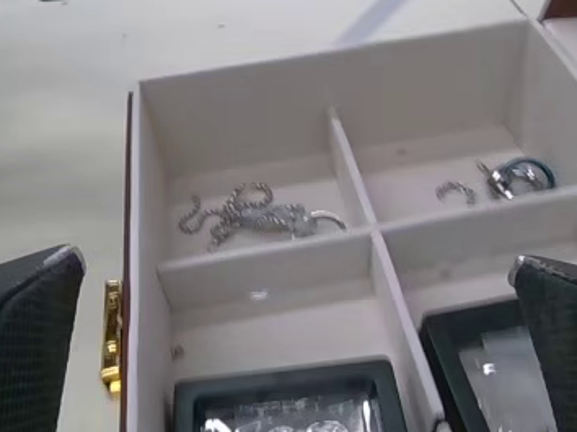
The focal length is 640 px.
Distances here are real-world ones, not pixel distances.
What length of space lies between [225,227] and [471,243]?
9.6 centimetres

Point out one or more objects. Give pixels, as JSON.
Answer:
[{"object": "chain", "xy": [248, 216]}]

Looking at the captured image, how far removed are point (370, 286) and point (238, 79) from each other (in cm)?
9.4

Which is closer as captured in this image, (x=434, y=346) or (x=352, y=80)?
(x=434, y=346)

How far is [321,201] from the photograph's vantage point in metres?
0.268

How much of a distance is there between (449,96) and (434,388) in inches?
5.22

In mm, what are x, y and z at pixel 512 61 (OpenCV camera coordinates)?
(90, -62, 260)

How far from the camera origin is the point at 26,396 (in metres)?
0.074

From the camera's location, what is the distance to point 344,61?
0.826ft

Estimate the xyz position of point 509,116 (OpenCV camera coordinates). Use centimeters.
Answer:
(9.3, -4.2, 27.6)

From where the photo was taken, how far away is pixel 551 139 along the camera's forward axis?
0.250 meters

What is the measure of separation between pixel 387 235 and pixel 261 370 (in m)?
0.065

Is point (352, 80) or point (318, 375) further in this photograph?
point (352, 80)

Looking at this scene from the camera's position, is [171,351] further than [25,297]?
Yes

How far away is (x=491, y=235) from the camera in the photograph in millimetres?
234

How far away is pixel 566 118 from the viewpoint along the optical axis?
0.776 ft

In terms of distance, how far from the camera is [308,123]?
0.877 feet

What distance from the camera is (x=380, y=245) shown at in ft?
0.722
